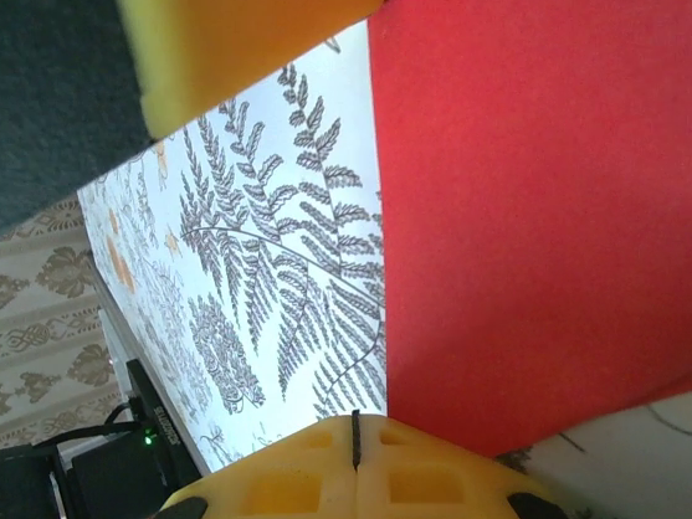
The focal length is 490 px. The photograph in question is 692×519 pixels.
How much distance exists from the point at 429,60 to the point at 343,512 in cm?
5.9

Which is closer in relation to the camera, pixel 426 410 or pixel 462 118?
pixel 462 118

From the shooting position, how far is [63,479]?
327 mm

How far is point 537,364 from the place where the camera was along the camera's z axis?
6.3 centimetres

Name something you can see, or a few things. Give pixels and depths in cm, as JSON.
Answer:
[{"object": "paper", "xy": [546, 205], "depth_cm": 5.6}]

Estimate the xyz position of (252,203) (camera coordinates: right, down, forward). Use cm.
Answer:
(-2.4, -1.5, 12.6)

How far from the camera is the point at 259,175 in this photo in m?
0.117

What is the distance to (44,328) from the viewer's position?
1.953 feet

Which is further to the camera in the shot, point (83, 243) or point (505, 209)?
point (83, 243)

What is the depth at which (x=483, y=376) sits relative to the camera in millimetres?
71

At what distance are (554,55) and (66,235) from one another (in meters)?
0.626

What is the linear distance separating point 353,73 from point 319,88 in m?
0.011

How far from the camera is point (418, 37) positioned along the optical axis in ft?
0.211

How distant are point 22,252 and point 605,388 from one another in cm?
63.3

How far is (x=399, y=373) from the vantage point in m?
0.088

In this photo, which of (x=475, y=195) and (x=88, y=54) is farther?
(x=475, y=195)

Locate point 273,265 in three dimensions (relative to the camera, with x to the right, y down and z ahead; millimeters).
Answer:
(-19, 1, 125)

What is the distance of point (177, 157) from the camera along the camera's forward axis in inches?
6.63
